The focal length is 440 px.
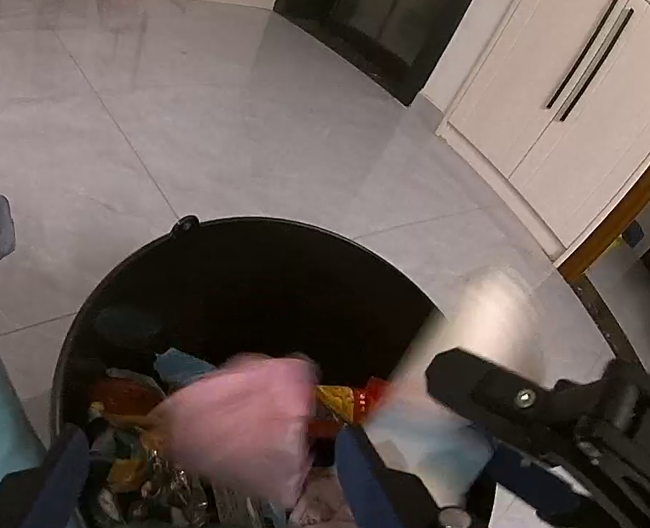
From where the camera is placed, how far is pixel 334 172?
3.536ft

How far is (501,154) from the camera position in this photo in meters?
1.46

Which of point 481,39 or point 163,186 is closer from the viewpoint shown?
point 163,186

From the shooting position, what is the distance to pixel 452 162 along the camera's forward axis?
1523 mm

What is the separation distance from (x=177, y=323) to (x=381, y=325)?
123 mm

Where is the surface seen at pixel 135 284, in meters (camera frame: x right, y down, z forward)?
(-0.090, 0.009, 0.197)

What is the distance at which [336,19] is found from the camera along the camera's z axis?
6.947ft

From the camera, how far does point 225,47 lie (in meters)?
1.39

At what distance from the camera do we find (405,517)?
7.2 centimetres

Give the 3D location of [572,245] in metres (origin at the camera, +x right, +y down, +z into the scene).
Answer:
(0.851, -0.085, 1.339)

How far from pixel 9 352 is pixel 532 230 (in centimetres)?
152.7

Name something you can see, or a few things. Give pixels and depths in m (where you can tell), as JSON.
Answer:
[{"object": "blurred cup", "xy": [473, 332]}, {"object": "crumpled pink plastic bag", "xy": [243, 426]}, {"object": "black round bin", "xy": [192, 225], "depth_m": 0.212}]

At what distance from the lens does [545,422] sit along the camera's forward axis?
0.359 feet

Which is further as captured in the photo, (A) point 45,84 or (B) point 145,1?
(B) point 145,1

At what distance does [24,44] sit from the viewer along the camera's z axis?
0.96 metres

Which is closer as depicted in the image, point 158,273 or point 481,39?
point 158,273

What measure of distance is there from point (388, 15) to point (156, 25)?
1.11 m

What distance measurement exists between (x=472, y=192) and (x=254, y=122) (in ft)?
2.48
